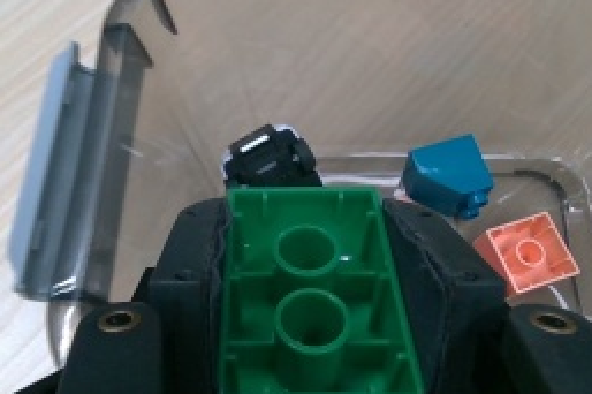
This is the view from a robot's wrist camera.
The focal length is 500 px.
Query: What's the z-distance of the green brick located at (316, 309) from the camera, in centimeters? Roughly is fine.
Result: 9 centimeters
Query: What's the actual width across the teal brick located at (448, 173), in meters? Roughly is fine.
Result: 0.04 meters
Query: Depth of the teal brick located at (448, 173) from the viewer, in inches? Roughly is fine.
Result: 9 inches
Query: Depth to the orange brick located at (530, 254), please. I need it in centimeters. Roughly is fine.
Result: 23 centimeters
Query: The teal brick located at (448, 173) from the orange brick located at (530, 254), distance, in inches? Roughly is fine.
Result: 2 inches
